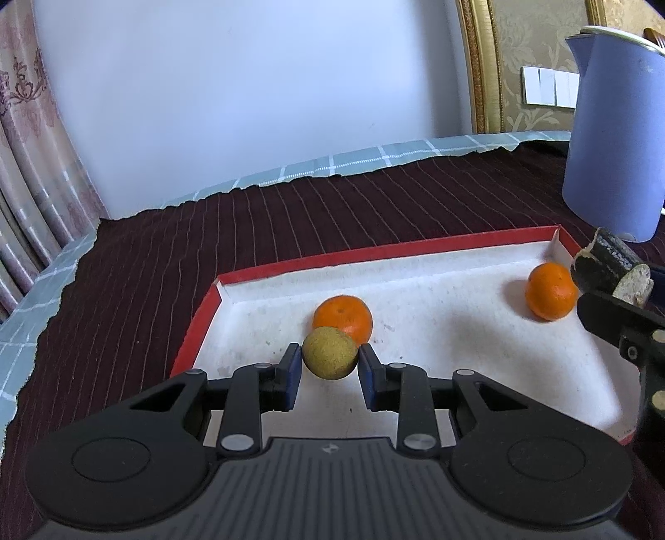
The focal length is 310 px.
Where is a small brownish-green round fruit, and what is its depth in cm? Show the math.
Pixel: (328, 351)
Edges: (304, 340), (354, 367)
Apparent span = sqrt((354 - 304)^2 + (367 - 340)^2) = 57 px
True span: about 2.7 cm
Distance from the camera = focal length * true span / apparent span = 310 * 2.7 / 57 = 14.7 cm
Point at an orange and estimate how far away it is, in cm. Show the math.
Pixel: (347, 314)
Edges: (318, 306), (372, 327)
Apparent span = sqrt((372 - 318)^2 + (327 - 306)^2) = 58 px
True span: about 4.0 cm
Distance from the camera = focal length * true span / apparent span = 310 * 4.0 / 58 = 21.4 cm
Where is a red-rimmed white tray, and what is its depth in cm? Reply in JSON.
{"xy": [447, 302], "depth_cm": 23.0}
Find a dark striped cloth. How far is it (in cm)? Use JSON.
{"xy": [112, 342], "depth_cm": 28.1}
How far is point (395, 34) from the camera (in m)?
0.548
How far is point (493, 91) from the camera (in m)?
0.515
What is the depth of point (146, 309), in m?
0.309
